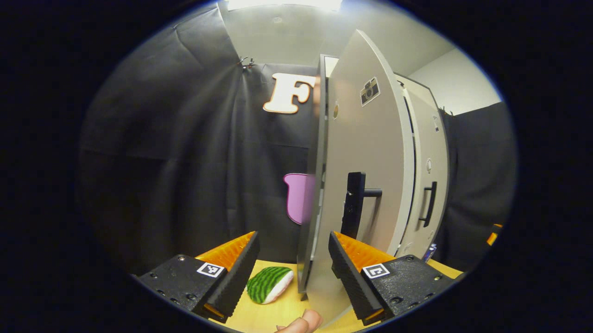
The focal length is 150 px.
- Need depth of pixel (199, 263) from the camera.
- The depth is 5.9 cm.
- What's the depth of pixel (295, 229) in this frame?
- Close to 68.6 cm.
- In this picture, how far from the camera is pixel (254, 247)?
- It's roughly 11.5 cm from the lens.
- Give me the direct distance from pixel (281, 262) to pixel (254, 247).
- That's roughly 77.9 cm.
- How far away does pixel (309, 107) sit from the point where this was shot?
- Around 67.9 cm.
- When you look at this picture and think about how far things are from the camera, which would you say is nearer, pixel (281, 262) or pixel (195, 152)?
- It looks like pixel (195, 152) is nearer.
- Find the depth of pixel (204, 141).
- The depth is 46.7 cm.
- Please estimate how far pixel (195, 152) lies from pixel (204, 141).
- Straight line: 6.7 cm.
